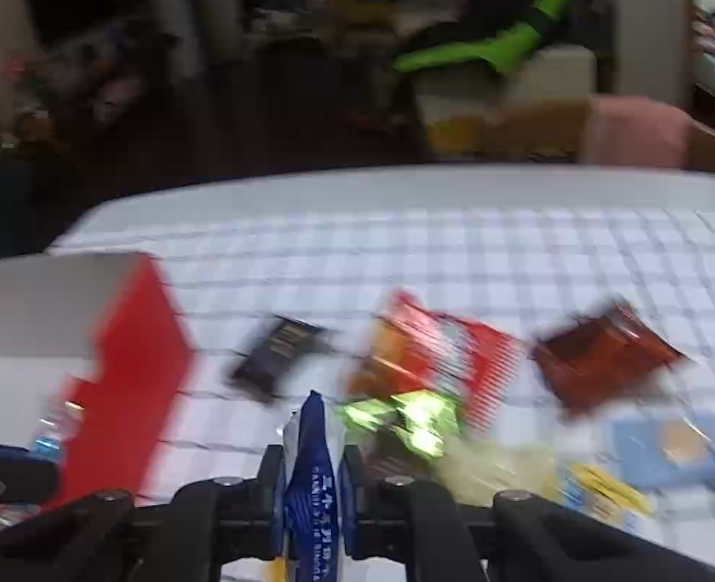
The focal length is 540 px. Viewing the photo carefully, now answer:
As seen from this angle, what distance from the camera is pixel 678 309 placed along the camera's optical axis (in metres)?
0.407

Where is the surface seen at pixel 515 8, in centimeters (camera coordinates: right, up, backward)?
(59.2, 103.8, -171.4)

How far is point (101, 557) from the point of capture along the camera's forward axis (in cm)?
6.4

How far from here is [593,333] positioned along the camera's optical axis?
336 millimetres

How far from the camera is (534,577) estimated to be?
0.214 ft

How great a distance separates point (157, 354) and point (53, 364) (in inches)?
6.39

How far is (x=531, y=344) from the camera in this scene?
0.386 m

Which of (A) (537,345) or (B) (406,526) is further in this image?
(A) (537,345)

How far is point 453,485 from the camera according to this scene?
0.259 metres

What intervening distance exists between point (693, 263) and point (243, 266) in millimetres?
450

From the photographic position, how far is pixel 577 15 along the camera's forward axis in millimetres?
1715

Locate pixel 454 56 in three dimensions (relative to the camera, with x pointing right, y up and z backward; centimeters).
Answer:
(33.6, 79.3, -167.6)

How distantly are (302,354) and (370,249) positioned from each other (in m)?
0.158

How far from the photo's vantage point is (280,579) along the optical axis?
10.50 inches

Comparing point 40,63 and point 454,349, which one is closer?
point 454,349

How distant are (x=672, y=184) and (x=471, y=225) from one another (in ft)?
0.947

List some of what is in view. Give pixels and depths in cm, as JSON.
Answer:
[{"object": "light blue packet", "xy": [666, 447], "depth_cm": 29.1}, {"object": "blue-and-white snack packet", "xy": [313, 490], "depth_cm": 10.9}]

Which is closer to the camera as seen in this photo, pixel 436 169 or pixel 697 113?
pixel 436 169
